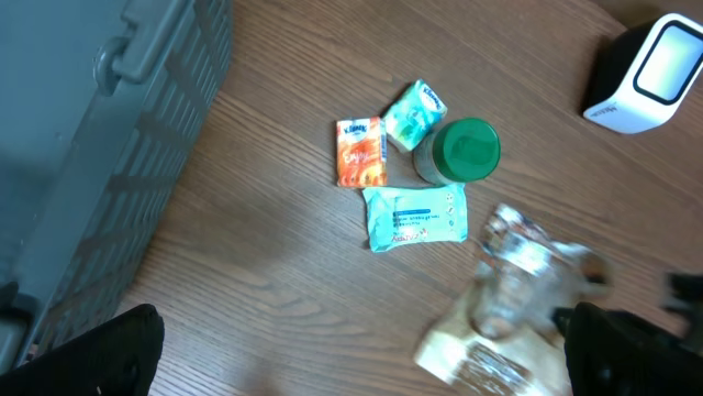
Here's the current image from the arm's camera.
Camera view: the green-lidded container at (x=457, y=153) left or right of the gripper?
Right
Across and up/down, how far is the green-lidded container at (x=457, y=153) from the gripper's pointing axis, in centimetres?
10.0 centimetres right and 3.9 centimetres down
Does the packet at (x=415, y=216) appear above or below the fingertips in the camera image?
Above
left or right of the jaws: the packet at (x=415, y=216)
Right
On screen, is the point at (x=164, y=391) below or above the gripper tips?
Below
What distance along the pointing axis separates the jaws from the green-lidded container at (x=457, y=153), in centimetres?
~25.5 centimetres
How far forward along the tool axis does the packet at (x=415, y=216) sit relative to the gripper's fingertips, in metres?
~0.304 metres
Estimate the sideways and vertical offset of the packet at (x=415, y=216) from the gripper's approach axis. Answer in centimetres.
7.5 centimetres right and 13.4 centimetres down
